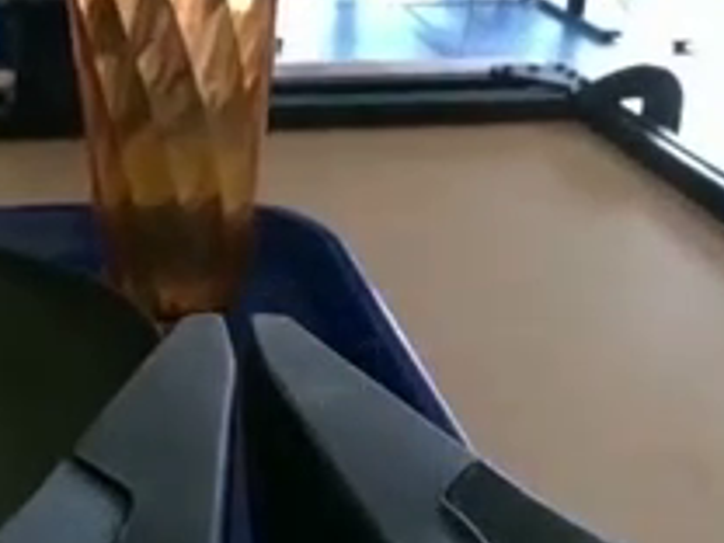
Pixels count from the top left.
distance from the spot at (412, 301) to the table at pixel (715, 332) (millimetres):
138
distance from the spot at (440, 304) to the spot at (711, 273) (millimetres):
152
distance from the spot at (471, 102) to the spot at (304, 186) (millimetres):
194
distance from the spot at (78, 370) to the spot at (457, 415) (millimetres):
155
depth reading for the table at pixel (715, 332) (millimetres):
565
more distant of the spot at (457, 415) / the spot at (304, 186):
spot at (304, 186)
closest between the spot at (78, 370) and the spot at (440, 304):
spot at (78, 370)
